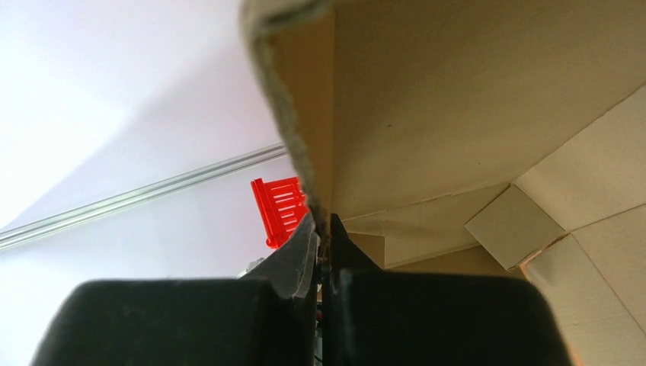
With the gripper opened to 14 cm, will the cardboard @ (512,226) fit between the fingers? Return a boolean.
true
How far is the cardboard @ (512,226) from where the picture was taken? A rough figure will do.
12 in
